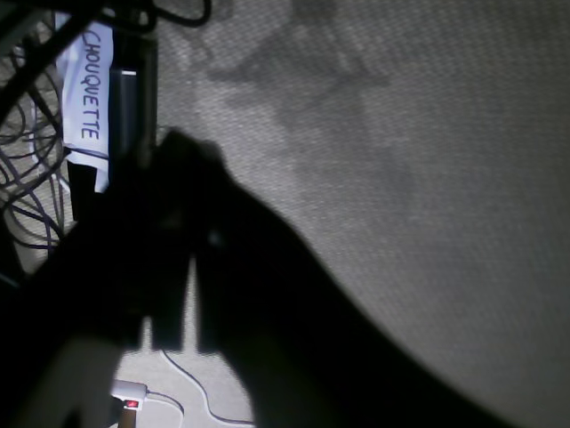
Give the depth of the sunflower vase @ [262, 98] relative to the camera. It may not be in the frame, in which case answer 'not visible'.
not visible
Give a pixel on the carpeted floor, and its distance along the optical axis in centimeters. It may not be in the frame, in which case answer 'not visible'.
[454, 200], 47.2 centimeters
Would the spot at [518, 297] be farther from the viewpoint than the spot at [375, 71]? Return a boolean.
True
